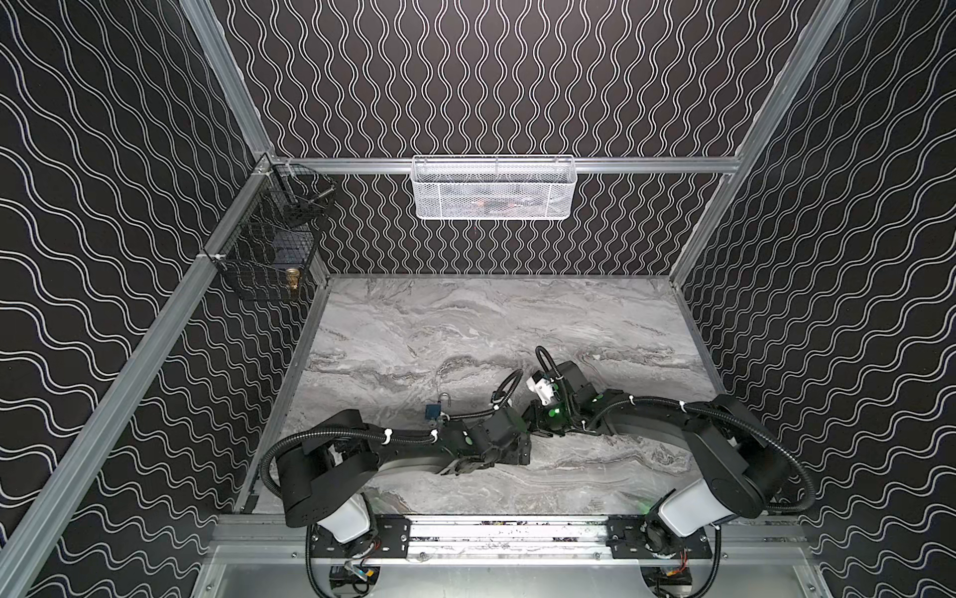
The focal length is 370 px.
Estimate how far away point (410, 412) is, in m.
0.933
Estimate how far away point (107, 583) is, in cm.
54.2
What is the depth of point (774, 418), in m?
0.842
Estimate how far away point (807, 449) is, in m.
0.752
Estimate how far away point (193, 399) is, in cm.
70.0
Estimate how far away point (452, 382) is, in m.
0.979
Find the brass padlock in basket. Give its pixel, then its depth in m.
(293, 273), 0.826 m
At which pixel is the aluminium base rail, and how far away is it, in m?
(430, 541), 0.768 m
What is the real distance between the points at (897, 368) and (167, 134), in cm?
125.5
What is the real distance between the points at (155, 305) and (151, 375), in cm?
12.3
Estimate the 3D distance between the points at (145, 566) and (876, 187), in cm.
134.9
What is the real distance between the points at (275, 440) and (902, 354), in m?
1.225
